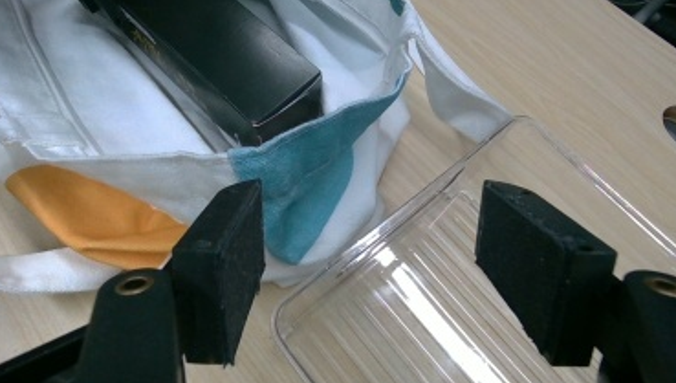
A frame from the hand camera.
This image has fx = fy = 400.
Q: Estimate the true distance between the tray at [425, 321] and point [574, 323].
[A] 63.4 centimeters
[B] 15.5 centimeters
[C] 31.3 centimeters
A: [B] 15.5 centimeters
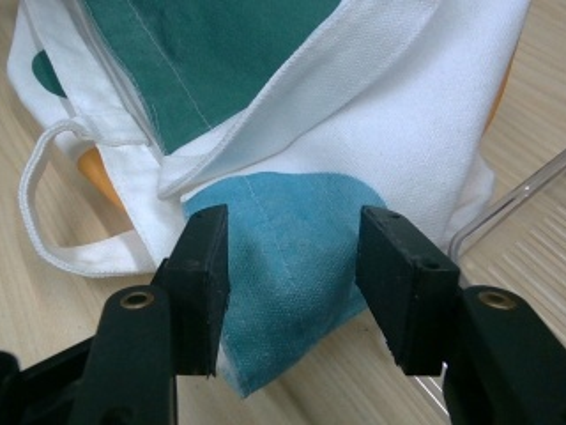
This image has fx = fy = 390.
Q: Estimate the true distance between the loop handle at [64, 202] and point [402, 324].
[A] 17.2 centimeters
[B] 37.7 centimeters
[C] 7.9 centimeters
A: [A] 17.2 centimeters
